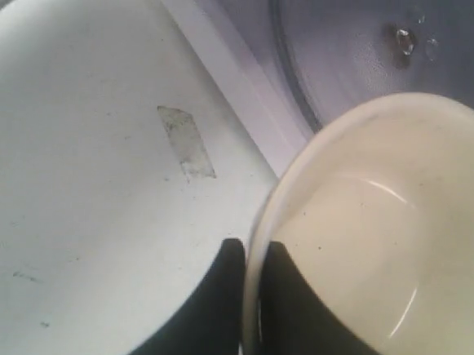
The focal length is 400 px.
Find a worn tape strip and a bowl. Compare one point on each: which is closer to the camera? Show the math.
Worn tape strip: at (188, 143), depth ≈ 25.9 cm
Bowl: at (408, 246), depth ≈ 17.2 cm
Comparison: 17.2 < 25.9
Closer: bowl
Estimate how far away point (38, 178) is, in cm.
21.6
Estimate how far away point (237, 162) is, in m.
0.271
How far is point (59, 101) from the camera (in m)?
0.229
